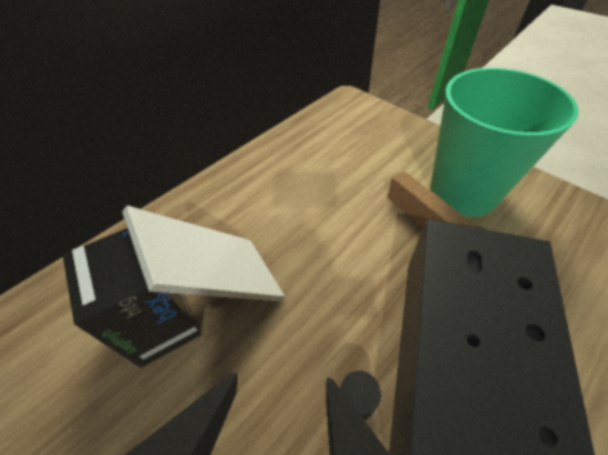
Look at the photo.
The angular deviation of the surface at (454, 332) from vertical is 90°.
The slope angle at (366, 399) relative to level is 0°.
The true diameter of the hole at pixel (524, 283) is 0.3in.
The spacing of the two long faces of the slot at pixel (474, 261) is 0.3in.
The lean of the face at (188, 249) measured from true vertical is 38°.
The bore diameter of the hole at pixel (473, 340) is 0.3in.
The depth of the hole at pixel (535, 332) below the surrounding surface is 0.2in.
